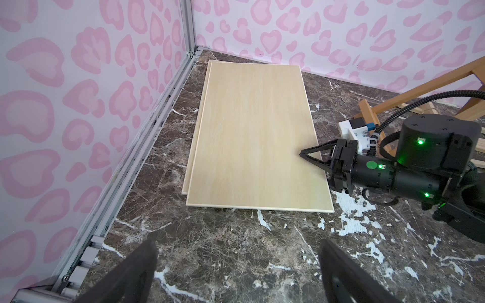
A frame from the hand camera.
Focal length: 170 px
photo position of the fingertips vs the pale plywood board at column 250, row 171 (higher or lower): lower
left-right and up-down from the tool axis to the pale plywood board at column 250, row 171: right: 31 millimetres and down: 132 millimetres
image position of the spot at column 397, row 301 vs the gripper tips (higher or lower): lower
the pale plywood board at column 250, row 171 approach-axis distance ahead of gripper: 274 millimetres
